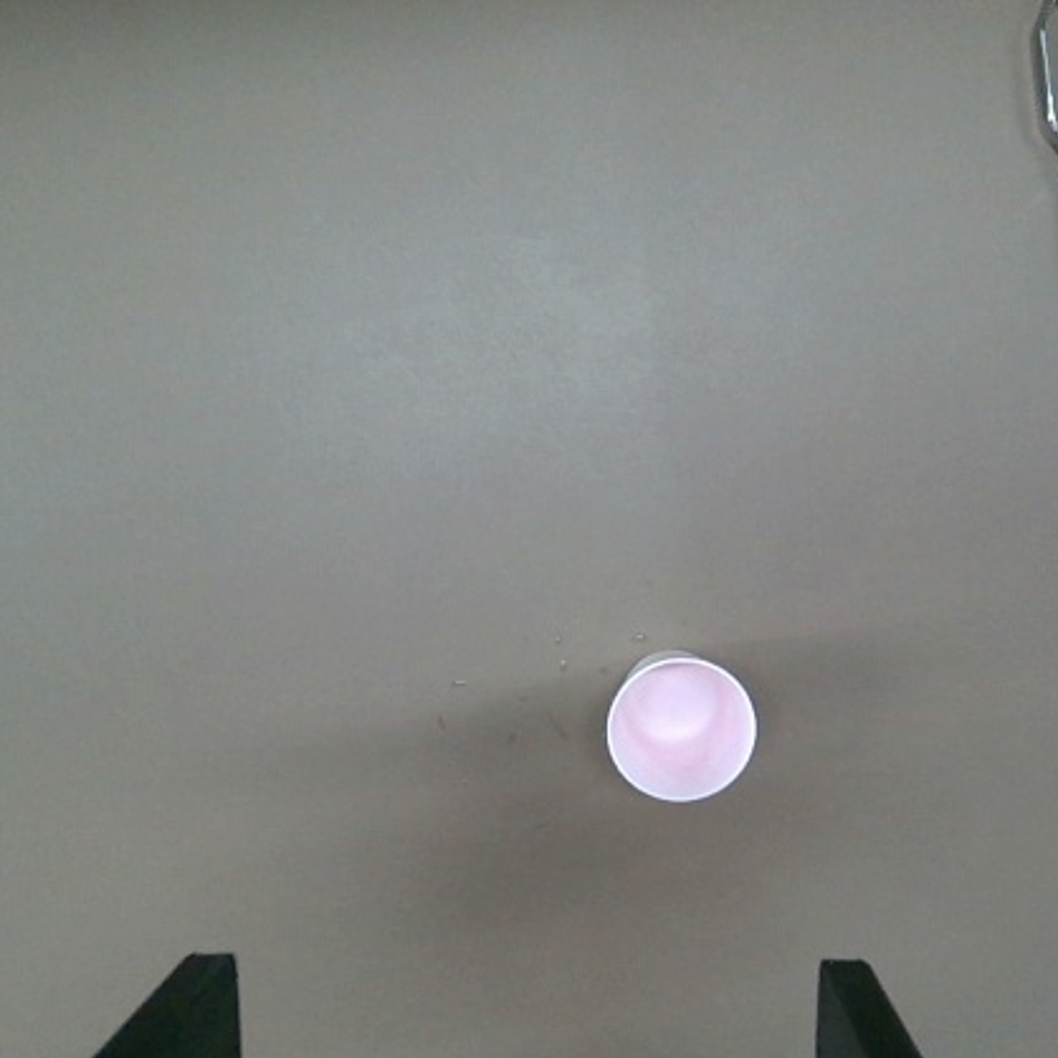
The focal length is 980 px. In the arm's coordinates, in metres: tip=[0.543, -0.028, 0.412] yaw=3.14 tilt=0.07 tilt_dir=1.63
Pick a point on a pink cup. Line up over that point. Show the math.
Pink cup: at (679, 715)
Where the gripper would land: (574, 606)
Offset right in the picture ~ 0.061 m
Offset up in the picture ~ -0.066 m
Picture right, in the arm's axes = (cos(yaw), sin(yaw)) = (cos(3.14), sin(3.14)) = (-1.000, 0.002)
Picture up, in the arm's axes = (-sin(yaw), cos(yaw)) = (-0.002, -1.000)
Move = offset right * picture right + offset up * picture up = 0.061 * (-1.000, 0.002) + (-0.066) * (-0.002, -1.000) = (-0.061, 0.066) m
Target = tip + move = (0.543, -0.028) + (-0.061, 0.066) = (0.482, 0.038) m
Distance to move = sqrt((-0.061)**2 + 0.066**2) = 0.090 m
Lined up before the move (within 0.02 m)? 0.090 >= 0.02, so no
